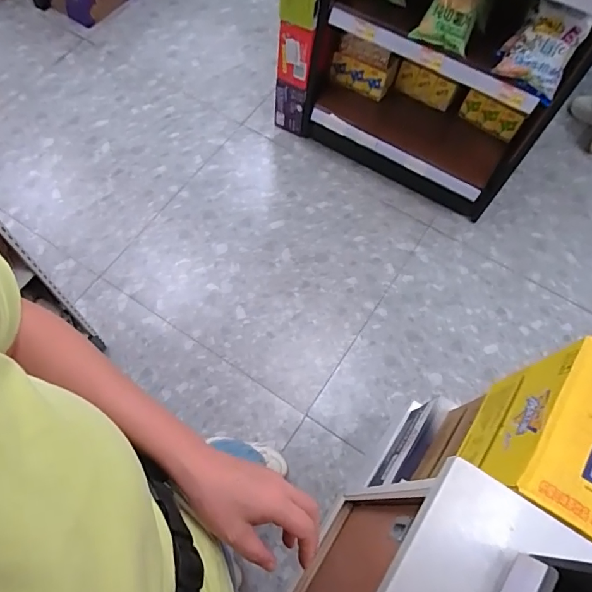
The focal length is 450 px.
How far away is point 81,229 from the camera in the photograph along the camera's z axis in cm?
150.1

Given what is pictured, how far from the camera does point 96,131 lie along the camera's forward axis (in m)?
1.696

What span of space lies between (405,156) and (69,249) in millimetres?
1162

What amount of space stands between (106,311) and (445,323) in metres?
1.079

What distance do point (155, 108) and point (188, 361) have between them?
103.4 cm

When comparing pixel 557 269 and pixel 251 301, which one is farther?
pixel 557 269

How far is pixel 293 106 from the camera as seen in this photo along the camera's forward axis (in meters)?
1.679

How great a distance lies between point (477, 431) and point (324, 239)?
978 millimetres

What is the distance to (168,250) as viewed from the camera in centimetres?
149.0

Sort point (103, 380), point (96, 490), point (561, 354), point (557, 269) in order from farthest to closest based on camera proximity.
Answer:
point (557, 269), point (561, 354), point (103, 380), point (96, 490)

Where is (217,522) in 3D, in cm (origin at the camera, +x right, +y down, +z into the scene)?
(-6.6, 18.8, 35.3)

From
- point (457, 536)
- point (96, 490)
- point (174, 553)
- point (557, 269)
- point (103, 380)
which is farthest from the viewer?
point (557, 269)

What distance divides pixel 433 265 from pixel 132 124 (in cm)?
120.2

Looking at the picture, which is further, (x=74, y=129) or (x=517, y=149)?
(x=74, y=129)

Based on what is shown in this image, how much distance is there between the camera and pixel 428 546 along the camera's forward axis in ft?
1.427

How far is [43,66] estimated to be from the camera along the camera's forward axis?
1.868 meters

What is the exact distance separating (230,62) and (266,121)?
0.326 metres

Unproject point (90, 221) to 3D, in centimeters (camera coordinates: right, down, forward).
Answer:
(-70.7, -24.6, 151.3)

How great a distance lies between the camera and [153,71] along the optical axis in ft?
6.067

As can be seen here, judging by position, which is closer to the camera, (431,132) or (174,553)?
(174,553)

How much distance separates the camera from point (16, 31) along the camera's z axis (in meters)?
1.936

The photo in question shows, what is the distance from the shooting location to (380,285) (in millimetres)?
1502

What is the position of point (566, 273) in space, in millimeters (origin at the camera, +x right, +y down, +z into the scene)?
(899, -62, 1597)
